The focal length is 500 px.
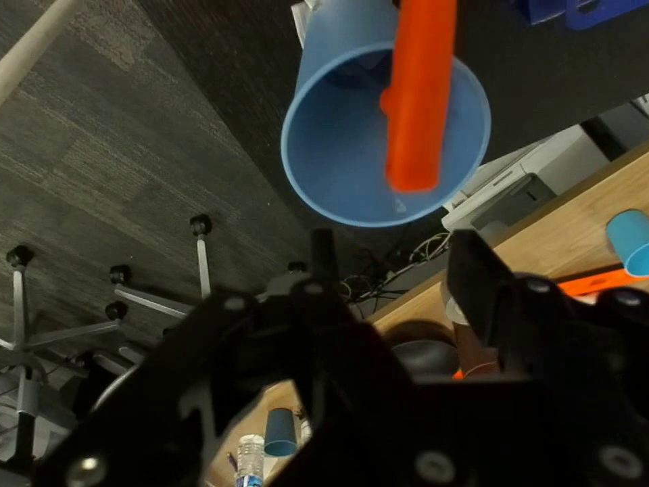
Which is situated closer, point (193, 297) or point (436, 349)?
point (436, 349)

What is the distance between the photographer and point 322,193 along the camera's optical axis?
0.767 ft

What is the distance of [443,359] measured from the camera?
0.878 meters

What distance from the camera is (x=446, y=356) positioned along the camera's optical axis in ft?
2.879

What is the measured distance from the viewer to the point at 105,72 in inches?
45.98

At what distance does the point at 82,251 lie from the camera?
153.4 cm

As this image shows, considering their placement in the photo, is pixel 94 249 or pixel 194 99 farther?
pixel 94 249

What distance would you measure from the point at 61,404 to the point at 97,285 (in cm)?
39.4

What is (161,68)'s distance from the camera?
1171 millimetres

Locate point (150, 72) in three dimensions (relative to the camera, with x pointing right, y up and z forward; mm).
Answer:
(-414, 406, 1177)

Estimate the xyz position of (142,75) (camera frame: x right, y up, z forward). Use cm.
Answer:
(-43.4, 40.1, 117.8)

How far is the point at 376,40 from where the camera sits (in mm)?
191

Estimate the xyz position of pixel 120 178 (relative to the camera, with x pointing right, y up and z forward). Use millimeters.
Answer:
(-563, 178, 1364)

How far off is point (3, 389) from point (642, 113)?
176.9cm

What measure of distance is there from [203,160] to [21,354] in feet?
2.802

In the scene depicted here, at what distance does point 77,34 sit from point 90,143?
28.0 cm

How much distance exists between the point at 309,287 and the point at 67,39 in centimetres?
123.8

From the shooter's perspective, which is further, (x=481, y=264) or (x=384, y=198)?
(x=384, y=198)

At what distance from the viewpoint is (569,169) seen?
1.086 metres

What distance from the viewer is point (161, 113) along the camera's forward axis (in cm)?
124.5

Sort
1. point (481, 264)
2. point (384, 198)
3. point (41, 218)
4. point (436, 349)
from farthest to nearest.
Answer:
point (41, 218)
point (436, 349)
point (384, 198)
point (481, 264)

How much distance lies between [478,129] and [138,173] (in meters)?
1.292

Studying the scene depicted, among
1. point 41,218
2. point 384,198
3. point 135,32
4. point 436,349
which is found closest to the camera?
point 384,198
